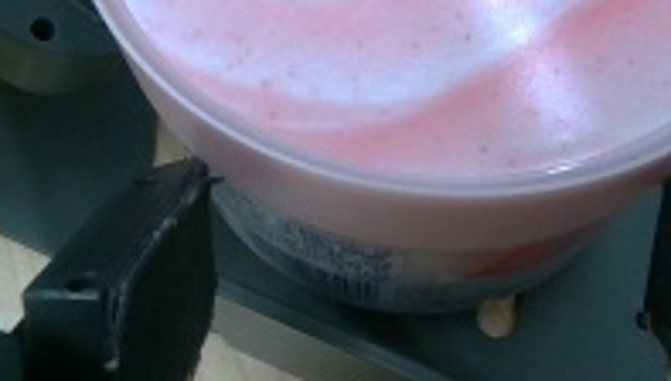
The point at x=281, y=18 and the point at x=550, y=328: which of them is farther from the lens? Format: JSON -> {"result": "point at x=550, y=328"}
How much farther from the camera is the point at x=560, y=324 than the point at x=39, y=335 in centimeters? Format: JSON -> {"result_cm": 9.0}
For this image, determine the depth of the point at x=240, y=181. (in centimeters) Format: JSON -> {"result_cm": 8.2}
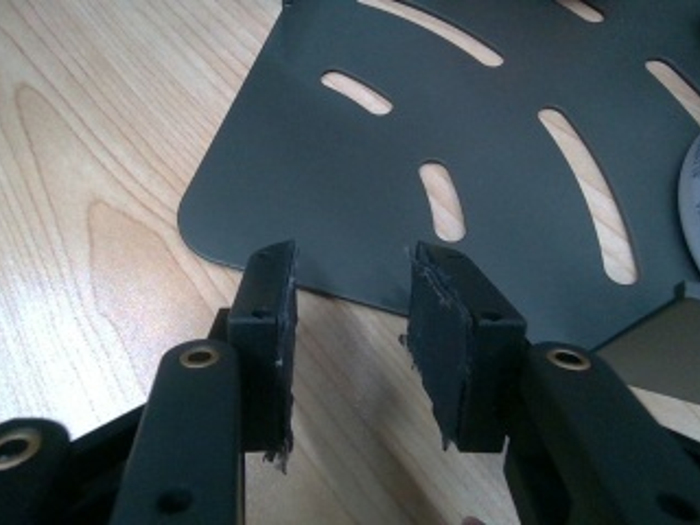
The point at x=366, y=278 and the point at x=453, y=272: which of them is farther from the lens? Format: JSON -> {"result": "point at x=366, y=278"}
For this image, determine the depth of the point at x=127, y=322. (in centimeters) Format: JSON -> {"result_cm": 11.3}
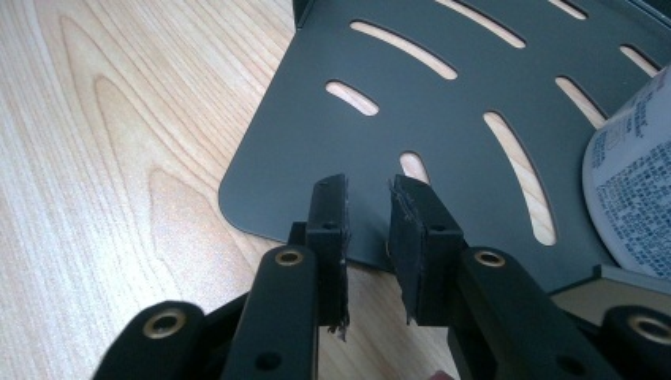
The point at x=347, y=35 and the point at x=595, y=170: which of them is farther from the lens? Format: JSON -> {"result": "point at x=347, y=35"}
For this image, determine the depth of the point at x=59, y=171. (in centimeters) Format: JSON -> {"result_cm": 12.6}
